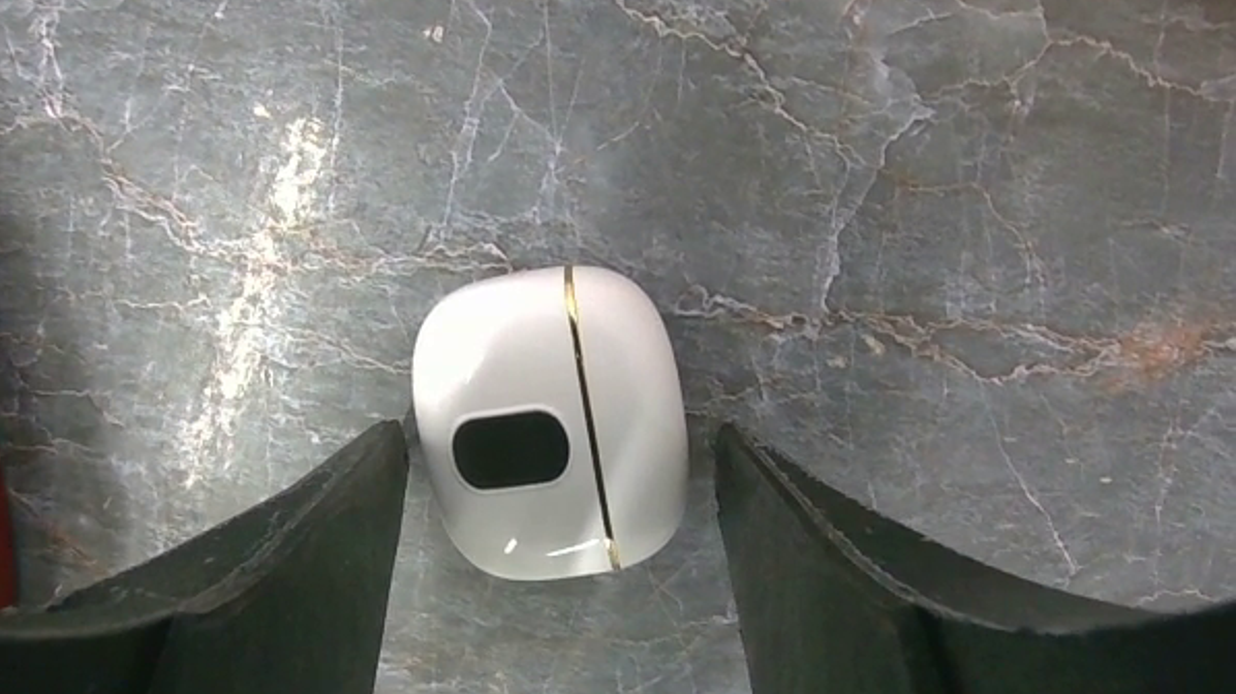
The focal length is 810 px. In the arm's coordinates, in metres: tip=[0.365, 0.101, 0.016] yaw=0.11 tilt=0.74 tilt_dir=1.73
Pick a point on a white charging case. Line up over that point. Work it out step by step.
White charging case: at (548, 409)
Going straight down, the gripper lands at: (560, 447)
Gap right in the image ≈ -0.001 m
Gap up in the image ≈ 0.011 m
Image right, in the arm's axes = (cos(yaw), sin(yaw)) = (cos(0.11), sin(0.11)) = (0.994, 0.110)
Image up, in the arm's axes = (-sin(yaw), cos(yaw)) = (-0.110, 0.994)
Move = gap right · image right + gap up · image up = -0.001 · (0.994, 0.110) + 0.011 · (-0.110, 0.994) = (-0.002, 0.011) m
Goal = tip + move = (0.365, 0.101) + (-0.002, 0.011) = (0.363, 0.112) m
Distance to move = √((-0.002)² + 0.011²) = 0.011 m
Lined up before moving (within 0.02 m)? 0.011 < 0.02, so yes
